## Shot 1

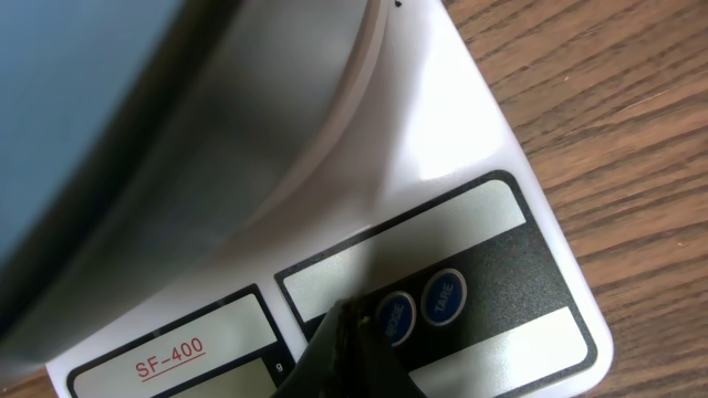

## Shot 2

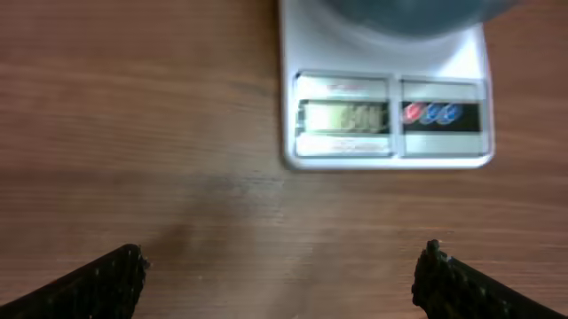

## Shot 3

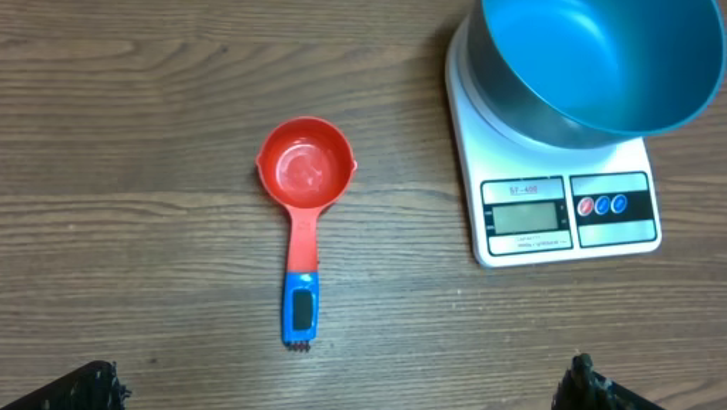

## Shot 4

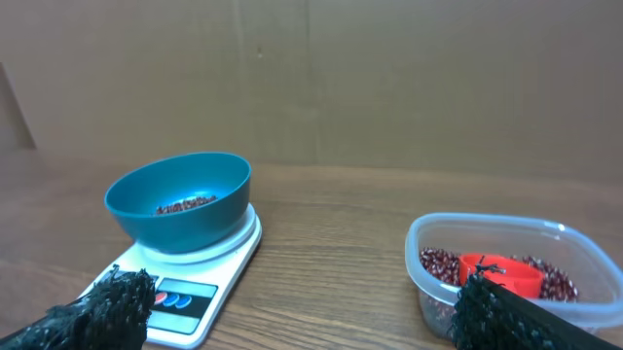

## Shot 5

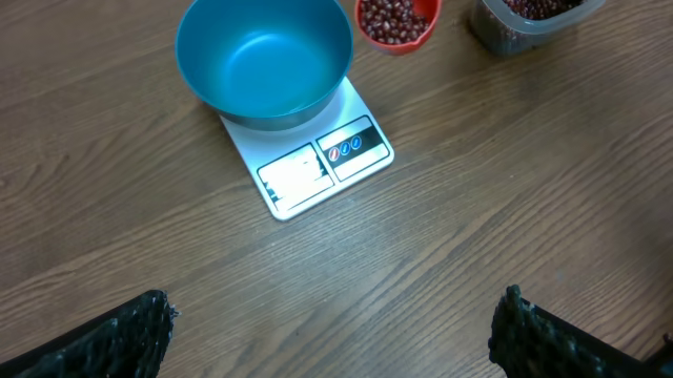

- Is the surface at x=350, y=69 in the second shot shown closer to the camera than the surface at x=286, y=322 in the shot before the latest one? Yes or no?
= yes
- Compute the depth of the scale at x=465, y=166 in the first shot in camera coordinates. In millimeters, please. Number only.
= 92
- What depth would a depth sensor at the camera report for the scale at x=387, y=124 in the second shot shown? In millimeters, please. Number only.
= 195
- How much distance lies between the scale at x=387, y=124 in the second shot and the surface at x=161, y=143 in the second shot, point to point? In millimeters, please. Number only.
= 150
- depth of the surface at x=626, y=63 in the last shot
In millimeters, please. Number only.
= 460
